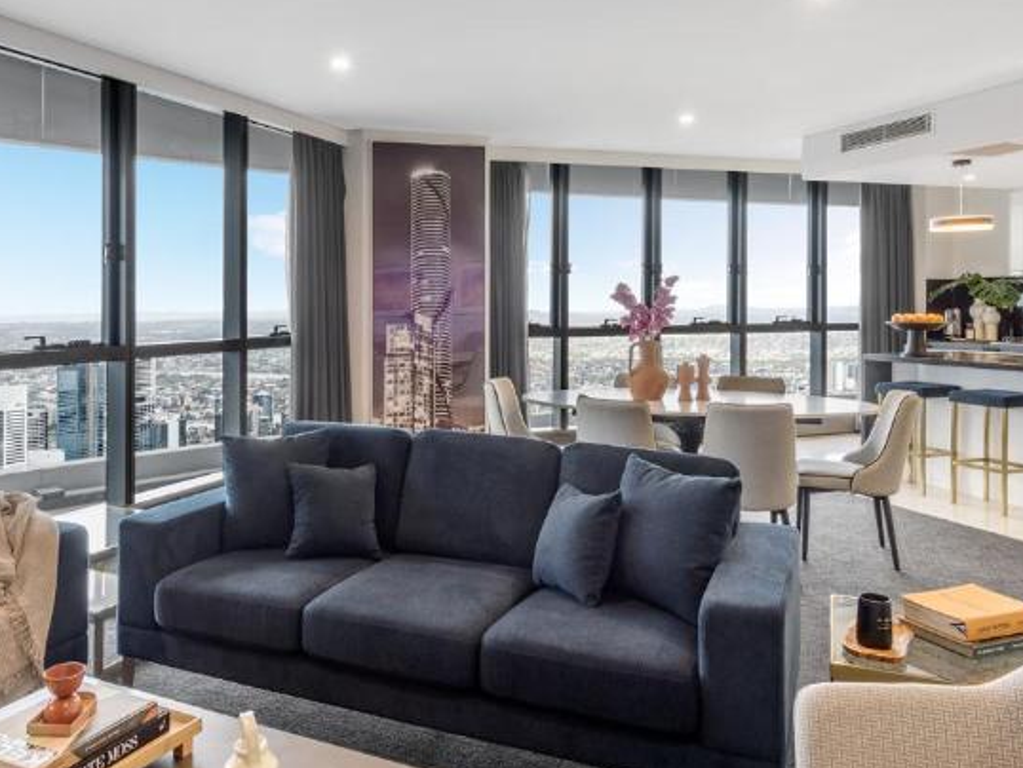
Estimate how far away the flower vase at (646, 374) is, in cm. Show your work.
Opposite edges: (648, 339), (648, 402)
Real span ~ 36.7 cm
Apparent span = 402 - 339 = 63 px
Focal length ~ 920 px
Distance = focal length * real span / apparent span = 920 * 36.7 / 63 = 535.9 cm
